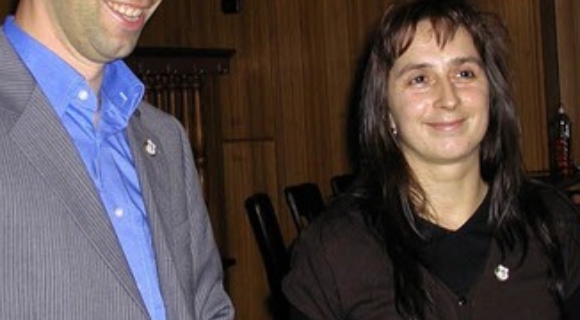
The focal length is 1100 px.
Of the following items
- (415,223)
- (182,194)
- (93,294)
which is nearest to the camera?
(93,294)

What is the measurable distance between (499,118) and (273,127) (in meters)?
4.87

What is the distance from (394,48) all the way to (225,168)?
16.7ft

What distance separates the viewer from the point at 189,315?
1.46 metres

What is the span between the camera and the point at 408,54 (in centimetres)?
195

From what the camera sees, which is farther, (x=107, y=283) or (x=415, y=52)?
(x=415, y=52)

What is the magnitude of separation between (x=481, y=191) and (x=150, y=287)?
31.5 inches

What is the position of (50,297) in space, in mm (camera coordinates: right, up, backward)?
(-274, -158, -1253)

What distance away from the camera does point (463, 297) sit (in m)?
1.83

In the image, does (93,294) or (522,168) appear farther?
(522,168)

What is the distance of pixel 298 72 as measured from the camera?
6820 mm

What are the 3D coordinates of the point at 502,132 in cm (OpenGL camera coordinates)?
(39, 5, -204)

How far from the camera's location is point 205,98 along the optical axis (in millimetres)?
6035

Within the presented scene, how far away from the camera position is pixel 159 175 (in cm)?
154

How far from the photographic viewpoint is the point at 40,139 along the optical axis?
132cm

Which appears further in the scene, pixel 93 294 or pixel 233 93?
pixel 233 93

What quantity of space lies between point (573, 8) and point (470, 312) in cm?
459

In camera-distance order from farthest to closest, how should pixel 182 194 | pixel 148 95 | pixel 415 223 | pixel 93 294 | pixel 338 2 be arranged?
pixel 338 2 > pixel 148 95 > pixel 415 223 > pixel 182 194 > pixel 93 294

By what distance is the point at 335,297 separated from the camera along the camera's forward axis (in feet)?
6.10

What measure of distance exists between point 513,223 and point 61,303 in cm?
94

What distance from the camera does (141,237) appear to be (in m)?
1.41

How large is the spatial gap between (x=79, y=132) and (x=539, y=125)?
5.02m

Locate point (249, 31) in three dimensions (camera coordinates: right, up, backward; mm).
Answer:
(-254, 817, -6931)
